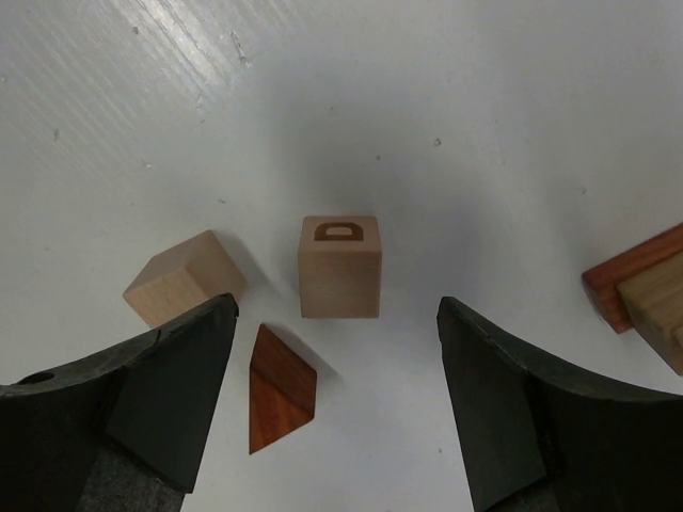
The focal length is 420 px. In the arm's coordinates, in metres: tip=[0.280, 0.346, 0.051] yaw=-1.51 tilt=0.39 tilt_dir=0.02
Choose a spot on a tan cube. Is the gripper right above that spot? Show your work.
Tan cube: pixel (339, 248)
Spot straight below the gripper: (335, 296)
Offset right in the picture ≈ 0.002 m
Offset up in the picture ≈ 0.019 m
Picture right, in the arm's axes = (cos(yaw), sin(yaw)) = (cos(-1.51), sin(-1.51)) = (0.061, -0.998)
Picture up, in the arm's axes = (-sin(yaw), cos(yaw)) = (0.998, 0.061)
Move = offset right * picture right + offset up * picture up = 0.002 * (0.061, -0.998) + 0.019 * (0.998, 0.061) = (0.019, -0.001) m
New position = tip + move = (0.280, 0.346) + (0.019, -0.001) = (0.299, 0.345) m
Length of the move = sqrt(0.019^2 + (-0.001)^2) = 0.019 m
Lined up (within 0.02 m)? 0.019 < 0.02, so yes
